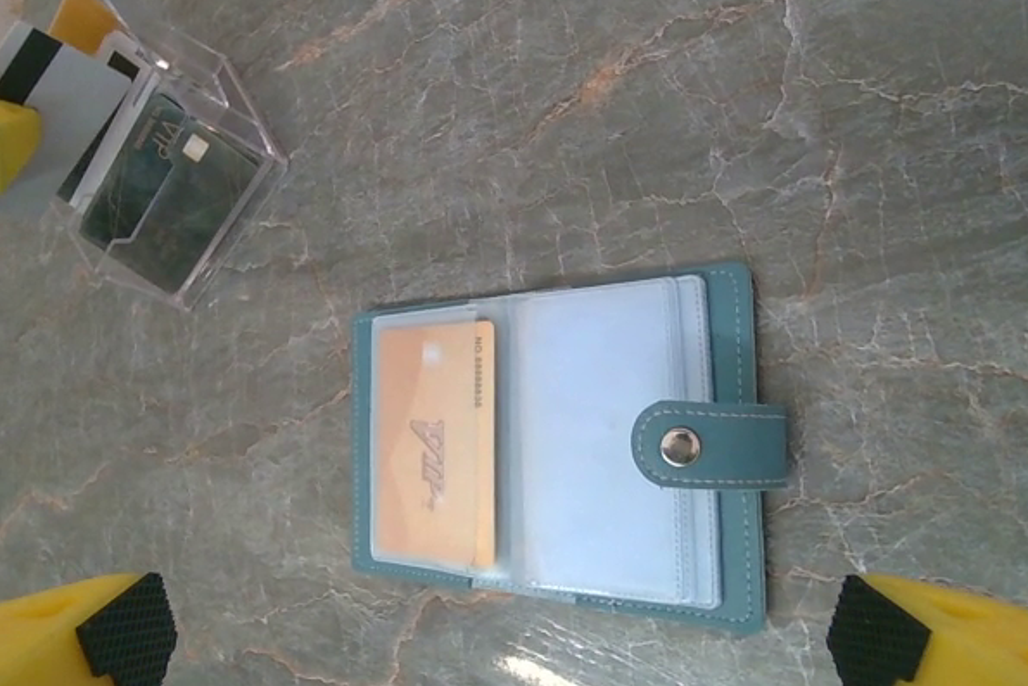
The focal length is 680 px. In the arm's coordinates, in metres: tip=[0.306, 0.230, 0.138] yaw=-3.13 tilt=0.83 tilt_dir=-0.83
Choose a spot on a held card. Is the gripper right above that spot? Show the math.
Held card: at (33, 82)
Where the gripper would land: (747, 523)
Gap right in the image ~ -0.264 m
Gap up in the image ~ 0.175 m
Image right, in the arm's axes = (cos(yaw), sin(yaw)) = (cos(-3.13), sin(-3.13)) = (-1.000, -0.012)
Image up, in the arm's axes = (-sin(yaw), cos(yaw)) = (0.012, -1.000)
Move = gap right * image right + gap up * image up = -0.264 * (-1.000, -0.012) + 0.175 * (0.012, -1.000) = (0.266, -0.172) m
Target = tip + move = (0.306, 0.230) + (0.266, -0.172) = (0.572, 0.058) m
Length of the move = sqrt(0.266**2 + (-0.172)**2) = 0.317 m
Lined up (within 0.02 m)? 0.317 >= 0.02, so no
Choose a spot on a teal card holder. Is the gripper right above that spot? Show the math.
Teal card holder: at (724, 341)
Where the gripper would land: (747, 523)
Gap right in the image ~ -0.005 m
Gap up in the image ~ 0.051 m
Image right, in the arm's axes = (cos(yaw), sin(yaw)) = (cos(-3.13), sin(-3.13)) = (-1.000, -0.012)
Image up, in the arm's axes = (-sin(yaw), cos(yaw)) = (0.012, -1.000)
Move = gap right * image right + gap up * image up = -0.005 * (-1.000, -0.012) + 0.051 * (0.012, -1.000) = (0.006, -0.051) m
Target = tip + move = (0.306, 0.230) + (0.006, -0.051) = (0.312, 0.179) m
Length of the move = sqrt(0.006**2 + (-0.051)**2) = 0.051 m
Lined up (within 0.02 m)? 0.051 >= 0.02, so no
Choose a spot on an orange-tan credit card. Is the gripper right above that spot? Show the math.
Orange-tan credit card: at (431, 444)
Where the gripper would land: (747, 523)
Gap right in the image ~ -0.111 m
Gap up in the image ~ 0.021 m
Image right, in the arm's axes = (cos(yaw), sin(yaw)) = (cos(-3.13), sin(-3.13)) = (-1.000, -0.012)
Image up, in the arm's axes = (-sin(yaw), cos(yaw)) = (0.012, -1.000)
Move = gap right * image right + gap up * image up = -0.111 * (-1.000, -0.012) + 0.021 * (0.012, -1.000) = (0.111, -0.020) m
Target = tip + move = (0.306, 0.230) + (0.111, -0.020) = (0.417, 0.210) m
Length of the move = sqrt(0.111**2 + (-0.020)**2) = 0.113 m
Lined up (within 0.02 m)? 0.113 >= 0.02, so no
